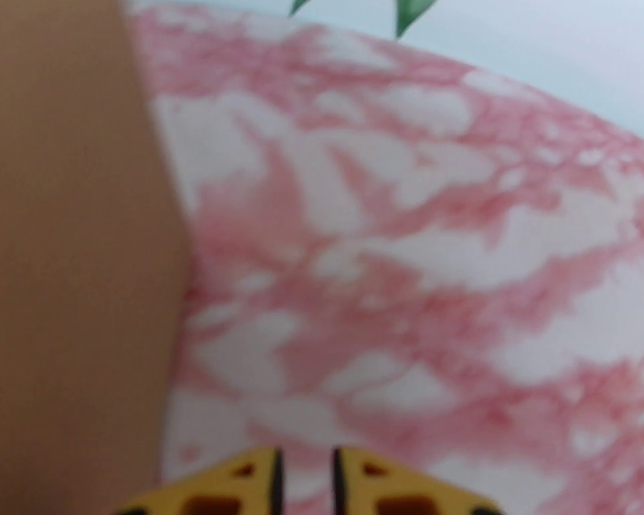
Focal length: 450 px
The spot at pixel (322, 486) is how far from the camera? (Unit: centimeters)
about 7.1 cm
what is distance of the spot at pixel (602, 443) to the camera
(Unit: centimeters)
about 18.1 cm
Depth to the spot at pixel (391, 348), please. (Unit: centimeters)
about 18.9 cm
Based on this photo, what's the distance between the spot at pixel (322, 486) and the spot at pixel (523, 234)? (Unit: centimeters)
about 19.6 cm
depth of the spot at pixel (523, 234)
(Unit: centimeters)
about 22.5 cm
